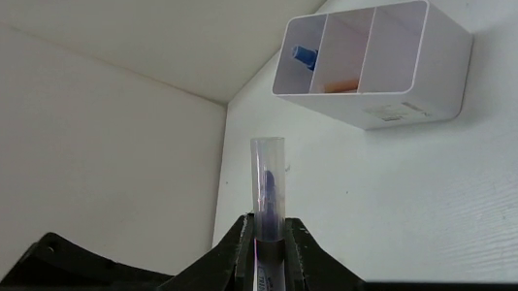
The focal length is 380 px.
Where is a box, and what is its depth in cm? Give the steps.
Pixel: (390, 102)
Edge pixels: (275, 78), (469, 56)
Apparent size = sqrt((469 - 275)^2 + (78 - 56)^2) = 195 px
Actual size ≈ 20.0 cm
Depth = focal length * actual size / apparent size = 380 * 20.0 / 195 = 39.0 cm
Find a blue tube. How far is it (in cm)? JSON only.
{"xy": [299, 54], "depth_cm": 40.9}
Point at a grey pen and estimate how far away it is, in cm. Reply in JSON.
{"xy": [267, 174], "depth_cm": 14.2}
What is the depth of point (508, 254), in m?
0.29
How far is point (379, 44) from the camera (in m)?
0.38
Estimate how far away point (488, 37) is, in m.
0.36
